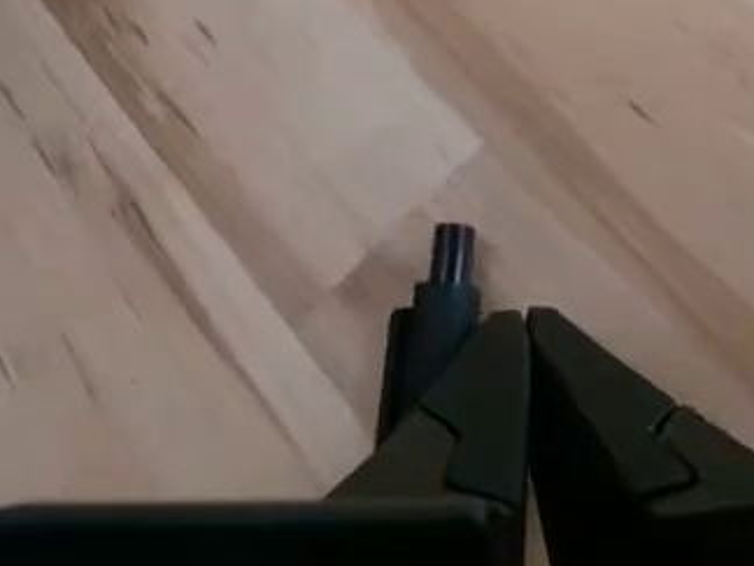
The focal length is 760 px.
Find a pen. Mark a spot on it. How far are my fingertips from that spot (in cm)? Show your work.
Where the fingertips would meet: at (536, 341), depth ~ 10.9 cm
Pen: at (429, 327), depth ~ 11.1 cm
Forward = object depth - fingertip depth = 11.1 - 10.9 = 0.2 cm
Right of the fingertips ~ -1.6 cm
Down from the fingertips ~ -0.2 cm
Straight-line distance = sqrt(forward**2 + right**2 + down**2) = sqrt(0.2**2 + (-1.6)**2 + (-0.2)**2) = 1.6 cm
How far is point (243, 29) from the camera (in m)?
0.140
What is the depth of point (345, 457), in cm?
11.4
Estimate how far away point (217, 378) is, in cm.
12.3
